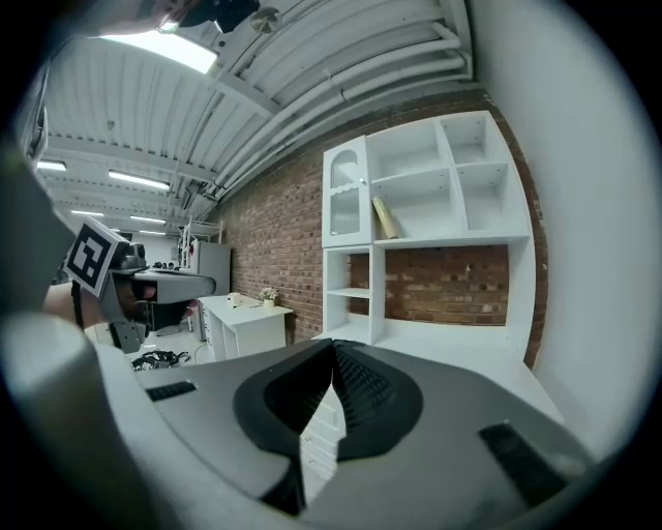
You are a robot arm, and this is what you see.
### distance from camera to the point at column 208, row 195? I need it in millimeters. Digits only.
2487

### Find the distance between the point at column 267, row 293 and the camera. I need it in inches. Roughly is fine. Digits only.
59

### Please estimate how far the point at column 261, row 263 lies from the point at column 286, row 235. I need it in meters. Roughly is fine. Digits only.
0.55

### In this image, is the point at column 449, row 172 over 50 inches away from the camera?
no

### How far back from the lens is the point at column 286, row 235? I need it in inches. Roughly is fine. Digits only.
62

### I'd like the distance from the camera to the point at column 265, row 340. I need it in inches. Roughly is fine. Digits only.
46

